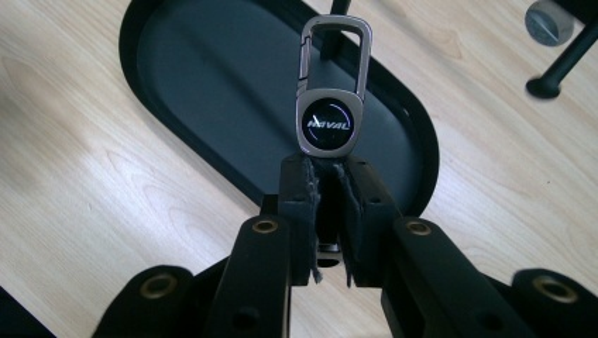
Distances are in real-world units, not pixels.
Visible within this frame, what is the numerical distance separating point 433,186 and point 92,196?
0.289m

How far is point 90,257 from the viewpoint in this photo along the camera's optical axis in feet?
0.854

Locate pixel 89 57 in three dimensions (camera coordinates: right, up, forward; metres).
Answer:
(-0.188, 0.102, 0.274)

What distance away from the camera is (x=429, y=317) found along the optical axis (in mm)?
54

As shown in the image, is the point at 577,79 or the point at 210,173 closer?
the point at 210,173

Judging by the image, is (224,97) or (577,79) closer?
(224,97)

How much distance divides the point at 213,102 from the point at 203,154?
0.158 feet

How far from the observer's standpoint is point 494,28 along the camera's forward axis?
0.974 ft

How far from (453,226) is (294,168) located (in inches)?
9.26

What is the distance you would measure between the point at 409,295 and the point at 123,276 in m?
0.268

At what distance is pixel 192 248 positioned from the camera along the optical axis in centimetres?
26.5

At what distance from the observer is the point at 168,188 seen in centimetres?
26.8

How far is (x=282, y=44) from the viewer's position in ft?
0.919

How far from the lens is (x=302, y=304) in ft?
0.870

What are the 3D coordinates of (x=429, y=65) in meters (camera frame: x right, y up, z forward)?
(0.126, 0.100, 0.291)

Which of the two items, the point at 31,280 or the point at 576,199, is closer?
the point at 31,280

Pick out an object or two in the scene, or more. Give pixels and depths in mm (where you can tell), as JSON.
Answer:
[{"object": "grey metal carabiner keychain", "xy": [332, 106]}, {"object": "black oval metal tray", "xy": [175, 64], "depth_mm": 275}]

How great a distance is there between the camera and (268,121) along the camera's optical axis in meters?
0.275
